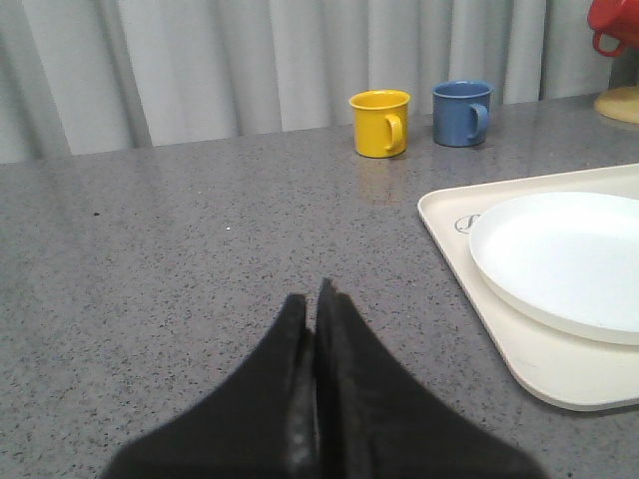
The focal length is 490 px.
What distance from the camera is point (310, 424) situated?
0.252 ft

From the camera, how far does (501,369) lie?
30.9 centimetres

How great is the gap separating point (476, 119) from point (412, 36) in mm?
191

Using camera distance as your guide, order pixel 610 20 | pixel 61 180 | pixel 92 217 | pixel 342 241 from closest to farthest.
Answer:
pixel 342 241
pixel 92 217
pixel 610 20
pixel 61 180

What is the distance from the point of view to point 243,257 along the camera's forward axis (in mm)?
447

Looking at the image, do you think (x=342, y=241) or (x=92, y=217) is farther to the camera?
(x=92, y=217)

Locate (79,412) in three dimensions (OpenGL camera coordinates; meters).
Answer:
(-0.151, -0.122, -0.310)

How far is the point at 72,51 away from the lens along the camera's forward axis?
67.0 centimetres

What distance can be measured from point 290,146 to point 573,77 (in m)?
0.453

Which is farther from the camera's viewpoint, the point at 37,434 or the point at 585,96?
the point at 585,96

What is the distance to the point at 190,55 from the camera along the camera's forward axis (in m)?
0.686

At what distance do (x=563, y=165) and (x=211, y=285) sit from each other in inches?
16.19

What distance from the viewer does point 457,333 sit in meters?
0.339

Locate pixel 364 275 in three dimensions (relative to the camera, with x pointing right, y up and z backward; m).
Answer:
(0.037, -0.049, -0.406)

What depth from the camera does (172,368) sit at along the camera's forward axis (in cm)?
33.5

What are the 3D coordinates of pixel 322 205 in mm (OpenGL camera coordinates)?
(3, 13, -524)

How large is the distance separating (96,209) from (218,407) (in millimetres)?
555

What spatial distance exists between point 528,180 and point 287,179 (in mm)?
269

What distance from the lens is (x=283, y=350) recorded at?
9.0 cm

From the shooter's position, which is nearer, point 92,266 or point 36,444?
point 36,444

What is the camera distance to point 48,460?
28.2cm

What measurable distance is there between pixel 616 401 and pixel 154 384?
277 millimetres

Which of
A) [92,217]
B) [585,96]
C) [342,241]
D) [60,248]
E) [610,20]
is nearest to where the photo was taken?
[342,241]
